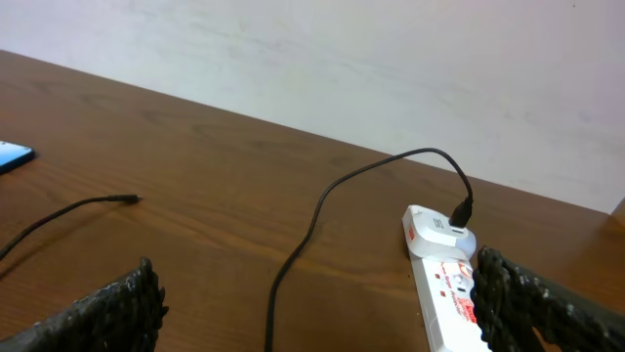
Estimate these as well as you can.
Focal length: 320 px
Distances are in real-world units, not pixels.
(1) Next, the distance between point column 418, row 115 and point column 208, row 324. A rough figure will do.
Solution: That's roughly 19 inches.
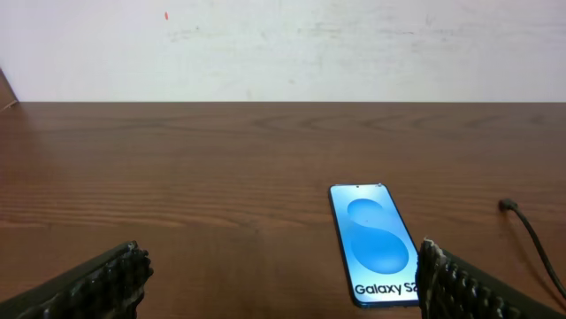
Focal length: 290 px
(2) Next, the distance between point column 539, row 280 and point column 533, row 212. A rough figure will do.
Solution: That's roughly 4 inches.
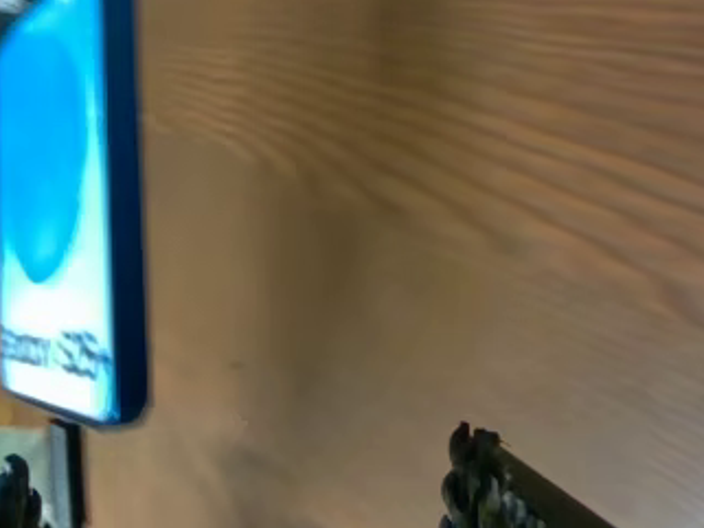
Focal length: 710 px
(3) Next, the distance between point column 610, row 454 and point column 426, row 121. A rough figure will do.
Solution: That's roughly 7 inches.
